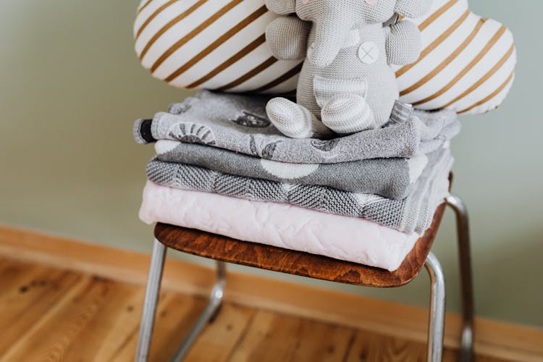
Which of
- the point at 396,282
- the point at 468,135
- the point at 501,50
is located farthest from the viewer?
the point at 468,135

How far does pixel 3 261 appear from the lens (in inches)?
57.5

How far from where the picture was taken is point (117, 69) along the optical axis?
3.92 feet

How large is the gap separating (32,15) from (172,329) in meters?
0.69

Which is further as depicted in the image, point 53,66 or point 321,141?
point 53,66

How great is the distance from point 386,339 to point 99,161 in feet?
2.32

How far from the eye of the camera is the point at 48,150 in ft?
4.36

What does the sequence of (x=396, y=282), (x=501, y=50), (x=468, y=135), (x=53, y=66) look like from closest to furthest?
(x=396, y=282) → (x=501, y=50) → (x=468, y=135) → (x=53, y=66)

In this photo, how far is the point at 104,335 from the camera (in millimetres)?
1220

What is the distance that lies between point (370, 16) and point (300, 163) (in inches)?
7.4

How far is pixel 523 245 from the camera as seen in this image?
1.09 m

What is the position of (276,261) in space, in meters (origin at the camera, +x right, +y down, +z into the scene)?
(0.01, 0.09, 0.71)

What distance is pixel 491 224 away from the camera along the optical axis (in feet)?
3.59

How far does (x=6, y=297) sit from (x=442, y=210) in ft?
3.20

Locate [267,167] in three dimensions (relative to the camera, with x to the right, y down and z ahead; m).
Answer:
(0.00, -0.02, 0.69)

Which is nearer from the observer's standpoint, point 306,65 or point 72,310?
point 306,65

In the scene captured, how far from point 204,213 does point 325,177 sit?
16 cm

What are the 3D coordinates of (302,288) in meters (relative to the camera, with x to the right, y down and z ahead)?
(0.06, 0.23, 1.27)

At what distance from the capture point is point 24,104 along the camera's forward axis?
1.29m

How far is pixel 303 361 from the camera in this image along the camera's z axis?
1.15 meters

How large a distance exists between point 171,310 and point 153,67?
24.8 inches

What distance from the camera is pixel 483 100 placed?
2.70ft

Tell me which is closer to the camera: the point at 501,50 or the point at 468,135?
the point at 501,50
